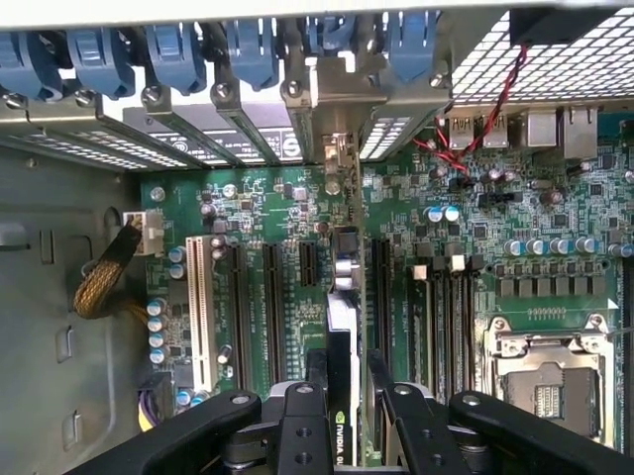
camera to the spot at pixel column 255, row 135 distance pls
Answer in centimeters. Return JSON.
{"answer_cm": 14.9}
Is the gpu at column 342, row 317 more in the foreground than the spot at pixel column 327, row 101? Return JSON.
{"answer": false}
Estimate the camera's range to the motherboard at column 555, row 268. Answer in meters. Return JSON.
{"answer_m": 0.220}
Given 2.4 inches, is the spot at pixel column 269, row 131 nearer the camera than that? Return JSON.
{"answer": false}
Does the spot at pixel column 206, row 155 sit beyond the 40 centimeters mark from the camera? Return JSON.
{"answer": false}
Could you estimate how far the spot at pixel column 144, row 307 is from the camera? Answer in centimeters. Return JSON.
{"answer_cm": 22.3}
